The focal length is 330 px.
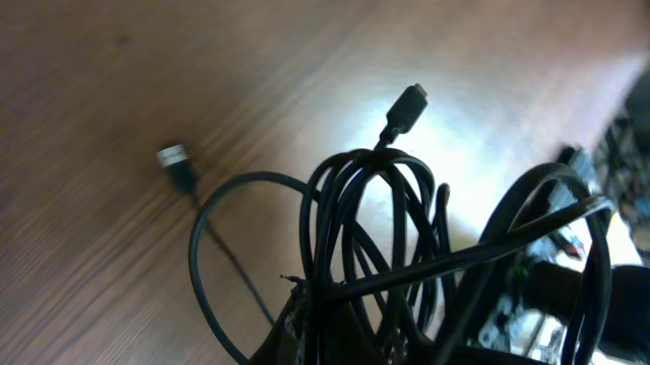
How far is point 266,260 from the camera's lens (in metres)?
0.263

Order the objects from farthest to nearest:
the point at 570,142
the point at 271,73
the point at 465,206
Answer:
the point at 570,142 → the point at 465,206 → the point at 271,73

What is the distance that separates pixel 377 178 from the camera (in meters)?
0.307

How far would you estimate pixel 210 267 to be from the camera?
0.242 metres

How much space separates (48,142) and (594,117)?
643 millimetres

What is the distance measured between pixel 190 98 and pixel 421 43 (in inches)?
8.57

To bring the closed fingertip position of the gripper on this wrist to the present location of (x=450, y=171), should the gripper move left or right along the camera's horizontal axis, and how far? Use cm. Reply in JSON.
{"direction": "right", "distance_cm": 13.4}

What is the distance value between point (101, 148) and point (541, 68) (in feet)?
1.557

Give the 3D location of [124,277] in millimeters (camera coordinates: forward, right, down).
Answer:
(216, -133, 62)

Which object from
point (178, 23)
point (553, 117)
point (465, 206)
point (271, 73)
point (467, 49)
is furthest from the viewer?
point (553, 117)

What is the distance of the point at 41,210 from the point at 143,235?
56mm

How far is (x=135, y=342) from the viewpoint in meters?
0.224

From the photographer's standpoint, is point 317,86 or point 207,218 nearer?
point 207,218

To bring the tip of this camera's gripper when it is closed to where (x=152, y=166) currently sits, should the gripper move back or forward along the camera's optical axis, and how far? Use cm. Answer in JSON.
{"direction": "forward", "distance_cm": 12.1}

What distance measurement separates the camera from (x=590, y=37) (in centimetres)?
45.4

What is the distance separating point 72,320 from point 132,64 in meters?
0.165

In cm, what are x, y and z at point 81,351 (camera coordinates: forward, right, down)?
(20.9, -15.6, 10.8)

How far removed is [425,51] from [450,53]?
35mm

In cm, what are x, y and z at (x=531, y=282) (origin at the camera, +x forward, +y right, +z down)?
(37.4, 23.6, 11.4)

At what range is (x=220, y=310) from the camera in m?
0.250

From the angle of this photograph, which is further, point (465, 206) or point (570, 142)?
point (570, 142)

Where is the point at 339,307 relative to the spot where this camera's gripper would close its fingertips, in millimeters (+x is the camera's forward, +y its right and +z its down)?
(-19, 4, -5)

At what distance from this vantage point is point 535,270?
14.92 inches

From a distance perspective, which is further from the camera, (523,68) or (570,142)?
(570,142)

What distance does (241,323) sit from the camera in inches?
10.20

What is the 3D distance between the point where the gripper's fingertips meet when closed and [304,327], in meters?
0.028

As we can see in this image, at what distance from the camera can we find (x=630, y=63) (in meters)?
0.521
